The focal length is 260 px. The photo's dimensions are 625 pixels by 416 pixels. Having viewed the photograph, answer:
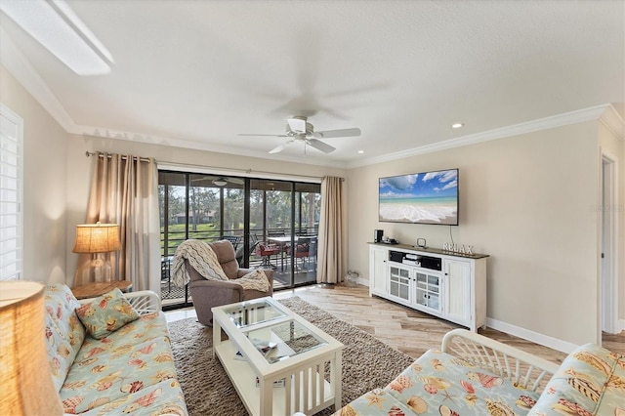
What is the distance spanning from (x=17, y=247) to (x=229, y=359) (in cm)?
180

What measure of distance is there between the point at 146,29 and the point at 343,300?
391 cm

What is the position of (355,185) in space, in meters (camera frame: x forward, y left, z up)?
(5.20, -0.88, 0.46)

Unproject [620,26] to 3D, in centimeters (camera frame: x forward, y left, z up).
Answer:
(138, -166, 97)

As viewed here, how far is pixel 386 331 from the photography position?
3037 mm

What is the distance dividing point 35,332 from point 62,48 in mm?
1850

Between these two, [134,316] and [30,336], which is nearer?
[30,336]

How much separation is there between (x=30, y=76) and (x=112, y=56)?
0.78 meters

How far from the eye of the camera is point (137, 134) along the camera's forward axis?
10.9ft

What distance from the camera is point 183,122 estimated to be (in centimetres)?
291

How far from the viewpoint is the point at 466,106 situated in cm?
245

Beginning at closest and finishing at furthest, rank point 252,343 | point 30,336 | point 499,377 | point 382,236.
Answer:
point 30,336
point 499,377
point 252,343
point 382,236

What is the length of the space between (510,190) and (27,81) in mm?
4619

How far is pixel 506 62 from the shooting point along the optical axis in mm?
1726

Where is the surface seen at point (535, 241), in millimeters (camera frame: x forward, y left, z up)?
(2828, -2454, -371)

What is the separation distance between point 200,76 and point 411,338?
129 inches

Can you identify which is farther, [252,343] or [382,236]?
[382,236]

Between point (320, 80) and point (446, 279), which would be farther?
point (446, 279)

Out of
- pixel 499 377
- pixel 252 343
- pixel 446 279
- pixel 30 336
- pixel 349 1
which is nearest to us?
pixel 30 336

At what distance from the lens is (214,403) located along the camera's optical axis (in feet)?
6.18

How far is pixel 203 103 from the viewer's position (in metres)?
2.40

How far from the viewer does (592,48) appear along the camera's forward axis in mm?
1566

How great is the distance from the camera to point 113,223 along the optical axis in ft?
10.4
